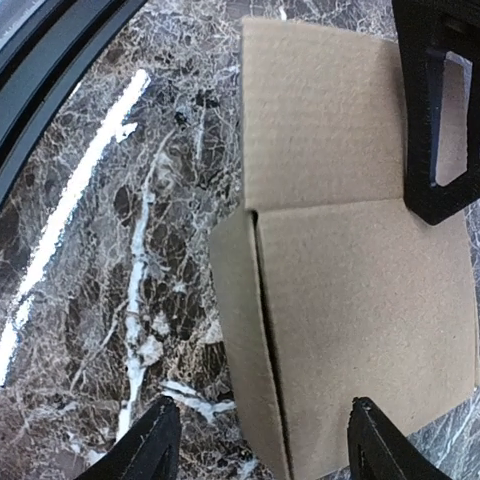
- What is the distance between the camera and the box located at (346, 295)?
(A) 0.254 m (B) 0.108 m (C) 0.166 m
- (B) 0.108 m
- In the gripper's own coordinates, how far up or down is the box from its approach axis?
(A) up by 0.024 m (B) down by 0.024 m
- (A) up by 0.024 m
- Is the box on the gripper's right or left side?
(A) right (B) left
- (A) right
